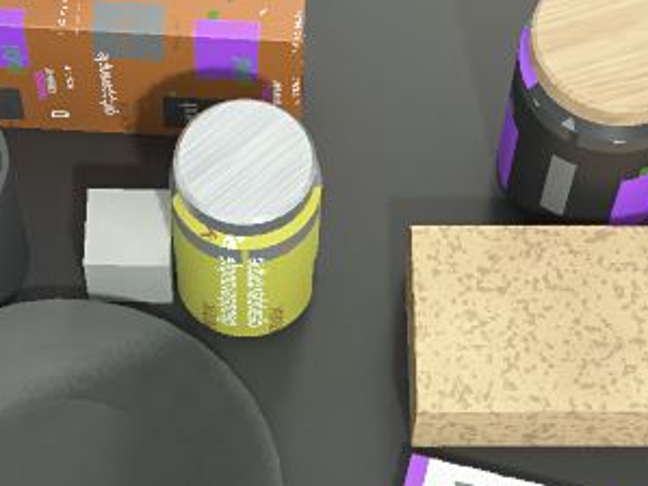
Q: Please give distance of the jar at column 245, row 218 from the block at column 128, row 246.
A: Approx. 9.6 cm.
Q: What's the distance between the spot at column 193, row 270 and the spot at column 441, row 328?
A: Approx. 11.1 cm.
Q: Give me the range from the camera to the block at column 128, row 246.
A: Approx. 96.0 cm.
